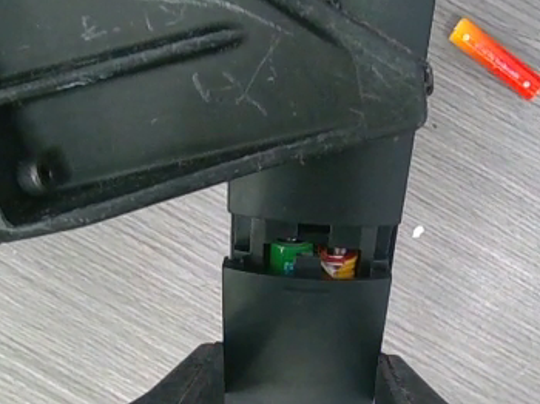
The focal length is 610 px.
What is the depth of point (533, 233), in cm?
26.6
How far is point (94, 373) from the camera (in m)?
0.30
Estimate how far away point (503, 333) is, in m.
0.28
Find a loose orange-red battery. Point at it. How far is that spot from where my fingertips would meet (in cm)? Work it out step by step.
Where the fingertips would meet: at (299, 365), depth: about 14.9 cm
Loose orange-red battery: at (496, 60), depth: about 24.0 cm
Forward = object depth - fingertip depth = 24.0 - 14.9 = 9.1 cm
Right of the fingertips: about 7.7 cm
Down from the fingertips: about -11.0 cm
Straight-line distance = sqrt(forward^2 + right^2 + down^2) = sqrt(9.1^2 + 7.7^2 + (-11.0)^2) = 16.2 cm
